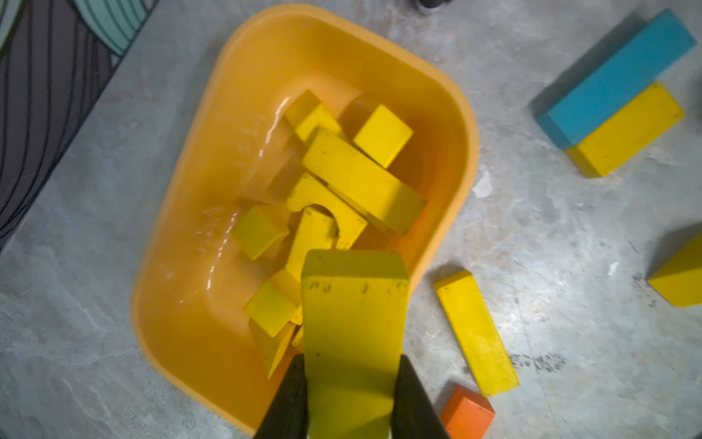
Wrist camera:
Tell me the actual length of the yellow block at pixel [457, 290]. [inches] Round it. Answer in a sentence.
It's about 4 inches long.
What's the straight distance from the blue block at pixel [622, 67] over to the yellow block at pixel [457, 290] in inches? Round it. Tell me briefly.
Just about 7 inches.
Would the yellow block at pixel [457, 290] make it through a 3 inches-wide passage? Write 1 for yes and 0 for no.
1
